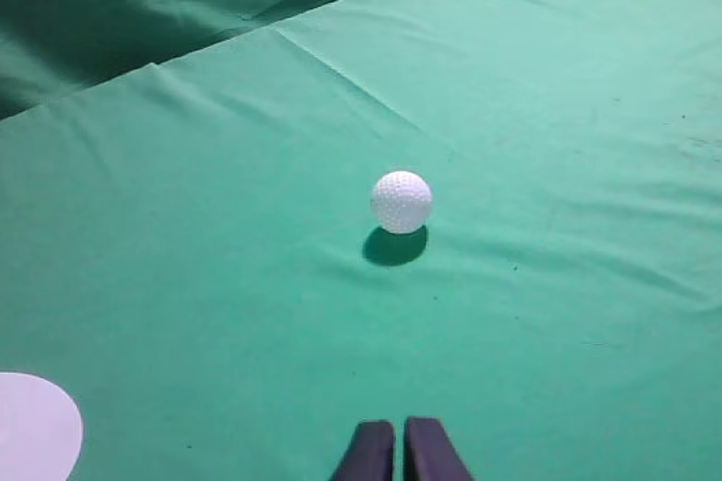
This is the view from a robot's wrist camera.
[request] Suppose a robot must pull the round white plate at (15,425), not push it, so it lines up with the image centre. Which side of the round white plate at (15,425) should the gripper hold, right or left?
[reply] right
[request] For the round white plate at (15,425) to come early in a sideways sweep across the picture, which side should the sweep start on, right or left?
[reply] left
